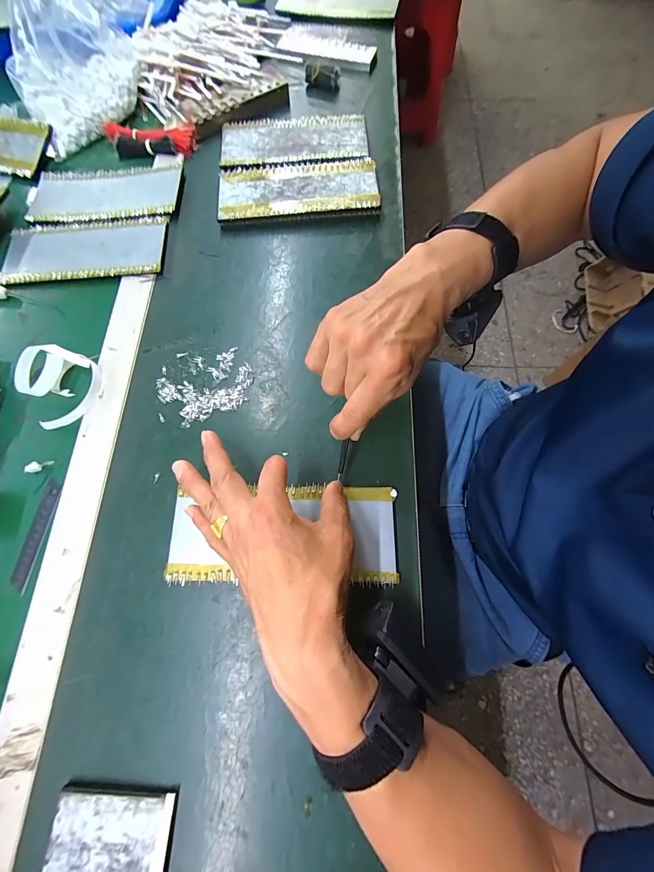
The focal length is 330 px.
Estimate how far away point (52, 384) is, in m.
0.33
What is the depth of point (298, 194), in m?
0.41
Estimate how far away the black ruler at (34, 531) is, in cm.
31.2
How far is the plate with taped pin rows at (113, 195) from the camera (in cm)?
42.9
